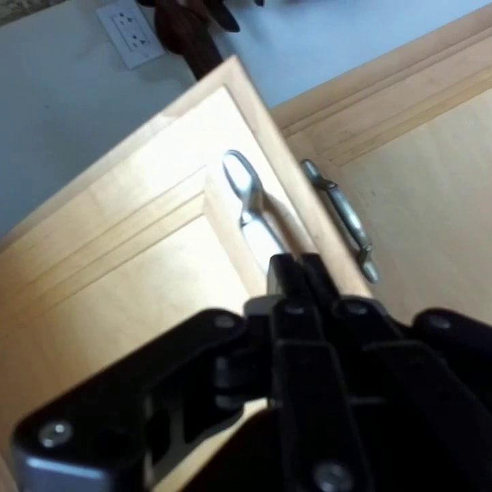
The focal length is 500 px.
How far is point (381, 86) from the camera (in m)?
0.49
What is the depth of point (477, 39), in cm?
51.4
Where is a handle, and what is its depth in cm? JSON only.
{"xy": [326, 185], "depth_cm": 44.5}
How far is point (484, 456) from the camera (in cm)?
7.2
